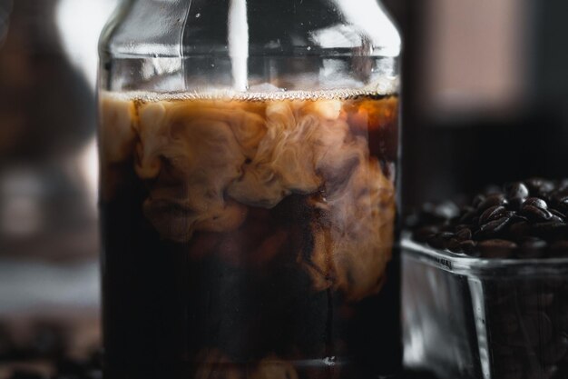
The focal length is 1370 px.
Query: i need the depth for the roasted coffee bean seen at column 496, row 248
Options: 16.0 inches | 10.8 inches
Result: 16.0 inches
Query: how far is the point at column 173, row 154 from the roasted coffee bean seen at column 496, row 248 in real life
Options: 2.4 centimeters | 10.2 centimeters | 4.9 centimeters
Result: 10.2 centimeters
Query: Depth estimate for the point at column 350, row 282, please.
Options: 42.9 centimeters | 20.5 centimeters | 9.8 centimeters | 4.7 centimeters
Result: 42.9 centimeters
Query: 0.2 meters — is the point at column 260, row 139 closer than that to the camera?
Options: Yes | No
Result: No
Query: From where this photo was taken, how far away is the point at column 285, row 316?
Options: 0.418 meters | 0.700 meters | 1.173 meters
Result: 0.418 meters
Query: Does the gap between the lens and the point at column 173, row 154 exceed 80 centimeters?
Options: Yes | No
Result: No
